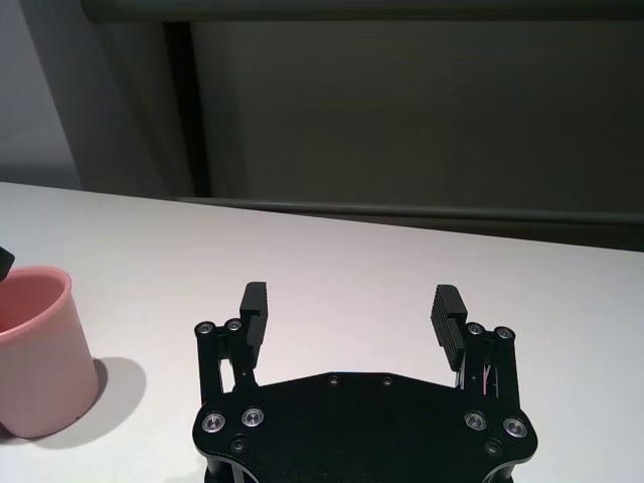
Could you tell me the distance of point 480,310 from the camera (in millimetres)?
331

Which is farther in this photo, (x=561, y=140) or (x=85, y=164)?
(x=561, y=140)

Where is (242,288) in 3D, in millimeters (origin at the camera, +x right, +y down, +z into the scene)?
(-74, 38, 359)

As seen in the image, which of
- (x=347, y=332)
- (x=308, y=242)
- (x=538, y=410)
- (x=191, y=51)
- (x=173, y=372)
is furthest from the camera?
(x=191, y=51)

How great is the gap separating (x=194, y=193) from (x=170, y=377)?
83.8 centimetres

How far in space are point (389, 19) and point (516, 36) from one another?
32.7cm

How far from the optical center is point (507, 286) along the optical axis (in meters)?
0.359

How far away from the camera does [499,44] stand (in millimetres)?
775

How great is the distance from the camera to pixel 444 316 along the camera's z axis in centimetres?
15.5

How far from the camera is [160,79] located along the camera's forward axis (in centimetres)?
84.3

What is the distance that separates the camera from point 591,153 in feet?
2.819

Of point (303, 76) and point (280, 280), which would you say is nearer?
point (280, 280)

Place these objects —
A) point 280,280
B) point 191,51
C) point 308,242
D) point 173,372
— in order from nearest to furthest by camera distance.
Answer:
point 173,372, point 280,280, point 308,242, point 191,51

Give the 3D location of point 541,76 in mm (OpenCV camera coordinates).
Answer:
(440, -342, 795)

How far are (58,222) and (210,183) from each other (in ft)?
1.904

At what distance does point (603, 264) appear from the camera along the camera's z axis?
1.274 feet

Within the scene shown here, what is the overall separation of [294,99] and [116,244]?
1.869 ft

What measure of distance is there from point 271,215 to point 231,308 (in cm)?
17.0

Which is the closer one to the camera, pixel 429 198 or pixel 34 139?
pixel 34 139

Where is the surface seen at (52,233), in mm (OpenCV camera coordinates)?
(-308, -14, 445)

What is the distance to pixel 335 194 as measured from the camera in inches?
38.58

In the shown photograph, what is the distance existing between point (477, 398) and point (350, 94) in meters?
0.826

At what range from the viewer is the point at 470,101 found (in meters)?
0.833
